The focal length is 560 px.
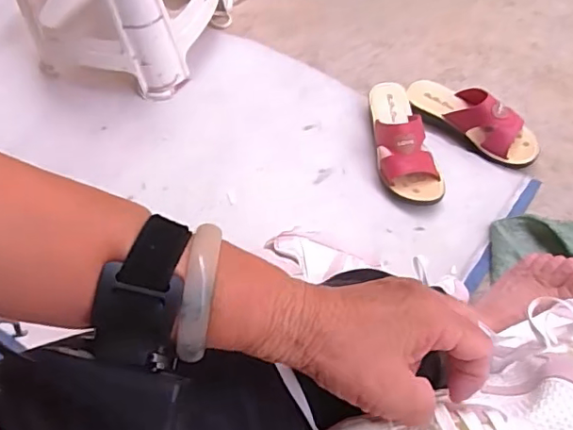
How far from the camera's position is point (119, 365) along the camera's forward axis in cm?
27.1

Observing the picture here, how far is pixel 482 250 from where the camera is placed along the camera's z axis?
0.801 m

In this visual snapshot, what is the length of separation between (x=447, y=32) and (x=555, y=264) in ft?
1.718

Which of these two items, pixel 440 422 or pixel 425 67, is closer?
pixel 440 422

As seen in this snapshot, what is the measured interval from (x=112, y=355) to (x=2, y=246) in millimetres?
72

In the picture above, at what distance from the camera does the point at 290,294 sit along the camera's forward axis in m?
0.266

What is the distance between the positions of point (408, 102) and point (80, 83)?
59.4 cm

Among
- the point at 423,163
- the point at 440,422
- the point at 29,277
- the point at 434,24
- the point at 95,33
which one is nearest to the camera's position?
the point at 29,277

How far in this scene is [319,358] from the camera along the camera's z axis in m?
0.259

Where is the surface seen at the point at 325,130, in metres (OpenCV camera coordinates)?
(0.065, -0.138, 0.916)

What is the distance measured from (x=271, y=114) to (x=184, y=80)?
0.593 ft

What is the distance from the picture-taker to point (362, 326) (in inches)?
10.39

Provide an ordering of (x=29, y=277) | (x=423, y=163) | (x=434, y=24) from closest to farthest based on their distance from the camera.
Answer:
(x=29, y=277) → (x=423, y=163) → (x=434, y=24)

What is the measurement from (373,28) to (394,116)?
0.220m

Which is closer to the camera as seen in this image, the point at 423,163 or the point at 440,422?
the point at 440,422

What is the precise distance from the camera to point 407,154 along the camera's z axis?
0.815 m

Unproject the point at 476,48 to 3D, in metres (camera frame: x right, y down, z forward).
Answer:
(0.341, -0.299, 0.989)

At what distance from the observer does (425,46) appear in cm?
99.9

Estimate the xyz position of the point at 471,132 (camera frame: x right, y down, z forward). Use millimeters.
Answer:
(291, -130, 867)

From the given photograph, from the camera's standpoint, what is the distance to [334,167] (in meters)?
0.885

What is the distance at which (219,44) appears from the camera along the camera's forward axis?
1.045 meters

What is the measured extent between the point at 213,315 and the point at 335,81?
2.532ft
